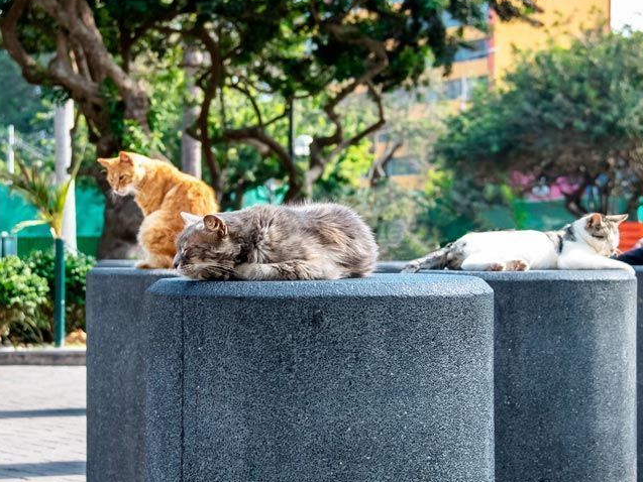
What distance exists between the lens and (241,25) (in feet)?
69.6

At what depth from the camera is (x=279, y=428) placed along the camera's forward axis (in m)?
3.10

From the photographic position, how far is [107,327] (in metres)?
5.45

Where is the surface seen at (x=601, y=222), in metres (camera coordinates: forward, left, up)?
(5.69, -1.43, 0.10)

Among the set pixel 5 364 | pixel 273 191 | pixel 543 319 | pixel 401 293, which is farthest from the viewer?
pixel 273 191

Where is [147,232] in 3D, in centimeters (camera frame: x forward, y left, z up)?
(569, 89, 4)

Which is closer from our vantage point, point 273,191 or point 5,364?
point 5,364

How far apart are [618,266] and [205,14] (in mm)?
15073

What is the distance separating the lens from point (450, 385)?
3222 millimetres

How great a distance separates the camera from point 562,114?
114 feet

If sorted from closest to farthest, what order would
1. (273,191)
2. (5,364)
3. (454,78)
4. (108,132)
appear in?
(5,364) → (108,132) → (273,191) → (454,78)

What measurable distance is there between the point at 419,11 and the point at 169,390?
706 inches

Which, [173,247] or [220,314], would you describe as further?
[173,247]

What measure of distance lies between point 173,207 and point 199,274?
250cm

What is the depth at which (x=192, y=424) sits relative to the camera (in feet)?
10.5

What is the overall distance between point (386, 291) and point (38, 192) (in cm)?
1314

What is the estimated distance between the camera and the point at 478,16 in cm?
2030

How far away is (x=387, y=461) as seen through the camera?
3.14 m

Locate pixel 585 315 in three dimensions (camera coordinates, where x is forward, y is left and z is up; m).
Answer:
(4.75, -1.13, -0.32)

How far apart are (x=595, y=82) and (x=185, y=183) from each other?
30.1 meters

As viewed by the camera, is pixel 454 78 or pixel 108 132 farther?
pixel 454 78

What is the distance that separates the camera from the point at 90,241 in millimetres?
33897

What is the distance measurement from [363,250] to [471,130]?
3447cm
